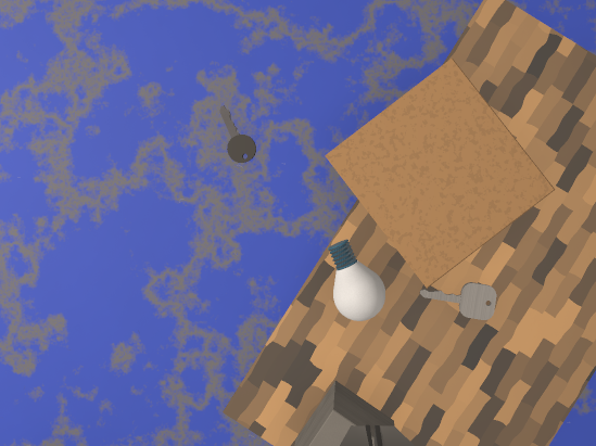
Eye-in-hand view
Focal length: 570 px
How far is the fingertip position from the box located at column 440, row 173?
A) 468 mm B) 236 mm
B
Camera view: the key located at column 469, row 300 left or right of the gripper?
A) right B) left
A
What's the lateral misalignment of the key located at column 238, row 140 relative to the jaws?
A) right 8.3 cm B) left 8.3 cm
B
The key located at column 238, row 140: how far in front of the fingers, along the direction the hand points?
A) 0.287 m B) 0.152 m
A
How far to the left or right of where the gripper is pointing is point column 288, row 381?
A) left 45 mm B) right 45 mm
A
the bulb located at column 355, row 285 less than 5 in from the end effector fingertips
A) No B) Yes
A
